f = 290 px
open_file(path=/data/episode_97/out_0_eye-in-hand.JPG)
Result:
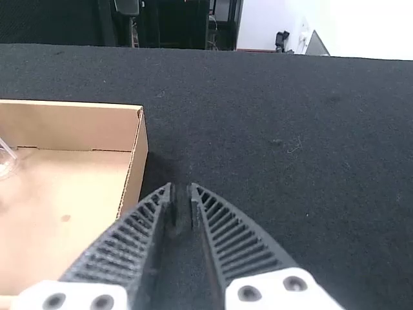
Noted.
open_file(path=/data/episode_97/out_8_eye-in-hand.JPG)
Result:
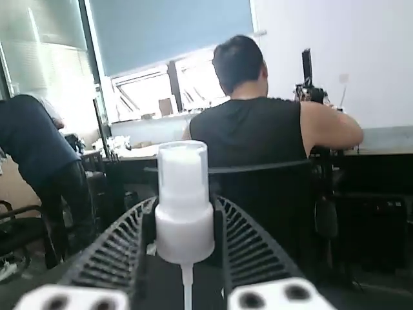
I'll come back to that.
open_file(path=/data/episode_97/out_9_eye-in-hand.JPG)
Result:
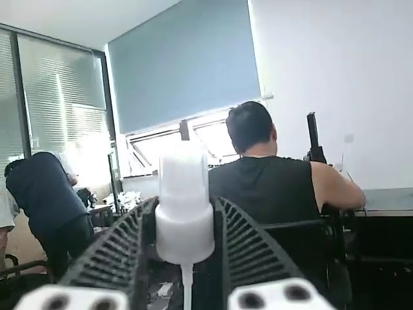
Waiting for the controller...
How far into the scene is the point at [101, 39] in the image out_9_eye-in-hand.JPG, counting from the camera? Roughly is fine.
300 cm
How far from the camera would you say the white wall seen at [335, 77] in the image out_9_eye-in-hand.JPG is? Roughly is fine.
183 cm
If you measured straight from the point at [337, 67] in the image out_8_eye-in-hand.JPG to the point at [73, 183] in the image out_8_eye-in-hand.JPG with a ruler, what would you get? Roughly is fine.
169 cm
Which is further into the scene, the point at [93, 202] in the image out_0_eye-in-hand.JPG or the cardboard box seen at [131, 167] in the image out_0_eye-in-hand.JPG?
the point at [93, 202] in the image out_0_eye-in-hand.JPG
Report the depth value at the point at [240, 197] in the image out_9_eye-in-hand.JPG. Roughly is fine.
89 cm
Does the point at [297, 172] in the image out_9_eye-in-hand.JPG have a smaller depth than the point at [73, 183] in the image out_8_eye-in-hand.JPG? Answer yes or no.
yes
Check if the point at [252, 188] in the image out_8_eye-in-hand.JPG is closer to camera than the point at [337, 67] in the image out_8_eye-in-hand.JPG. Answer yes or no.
yes
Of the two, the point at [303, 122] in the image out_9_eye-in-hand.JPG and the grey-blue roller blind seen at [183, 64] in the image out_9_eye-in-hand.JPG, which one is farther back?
the grey-blue roller blind seen at [183, 64] in the image out_9_eye-in-hand.JPG
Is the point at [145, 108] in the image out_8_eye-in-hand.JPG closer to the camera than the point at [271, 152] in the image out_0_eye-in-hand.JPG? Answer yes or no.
no
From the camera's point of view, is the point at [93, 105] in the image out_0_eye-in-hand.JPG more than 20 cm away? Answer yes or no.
yes
